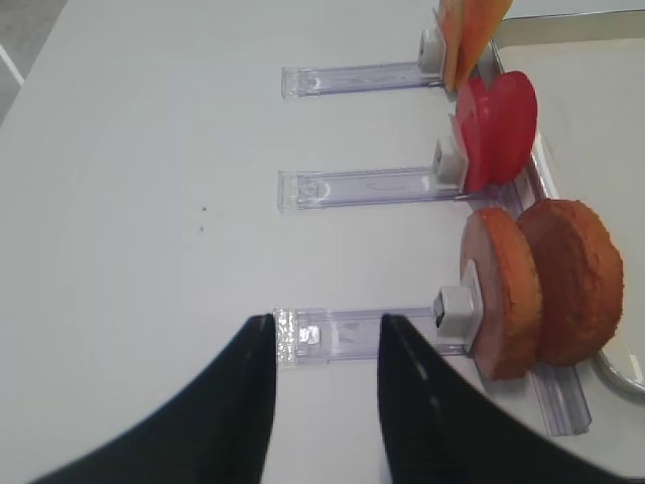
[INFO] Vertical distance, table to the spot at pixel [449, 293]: 42 mm
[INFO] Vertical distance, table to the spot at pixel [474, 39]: 60 mm
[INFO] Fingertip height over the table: 196 mm
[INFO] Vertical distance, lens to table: 310 mm
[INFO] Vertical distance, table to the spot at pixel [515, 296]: 93 mm
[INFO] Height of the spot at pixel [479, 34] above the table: 66 mm
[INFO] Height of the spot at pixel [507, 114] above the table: 73 mm
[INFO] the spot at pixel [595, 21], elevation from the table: 16 mm
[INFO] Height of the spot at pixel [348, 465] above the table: 0 mm
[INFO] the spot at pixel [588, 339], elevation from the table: 70 mm
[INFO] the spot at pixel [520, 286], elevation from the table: 94 mm
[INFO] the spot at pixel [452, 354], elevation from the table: 0 mm
